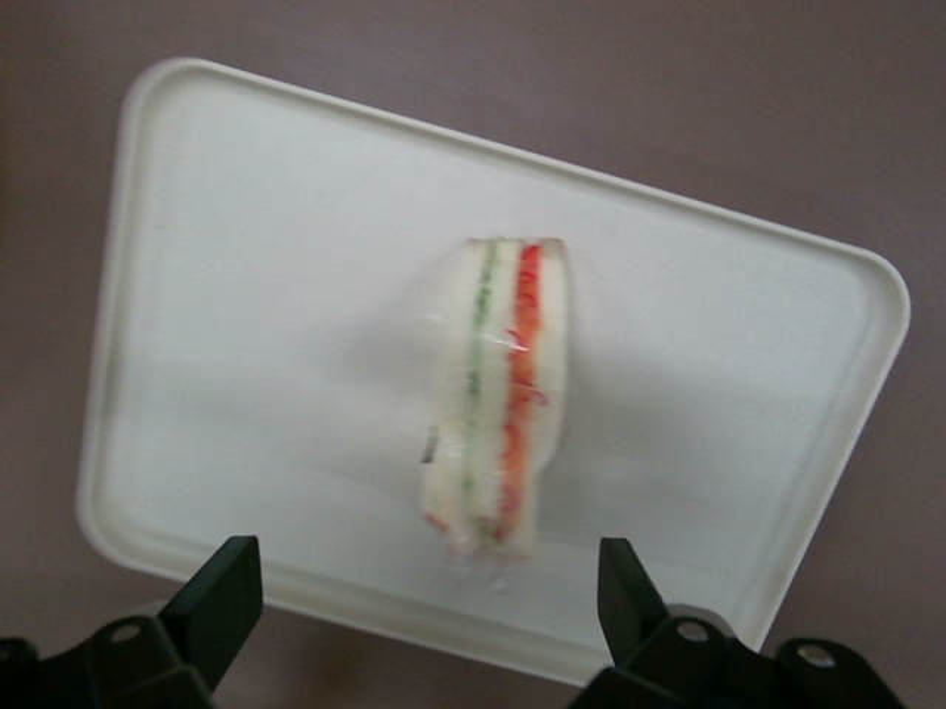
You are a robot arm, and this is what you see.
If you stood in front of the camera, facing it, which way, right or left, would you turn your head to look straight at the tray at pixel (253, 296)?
Right.
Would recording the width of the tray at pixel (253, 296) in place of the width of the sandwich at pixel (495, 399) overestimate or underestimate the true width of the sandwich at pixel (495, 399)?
Overestimate.
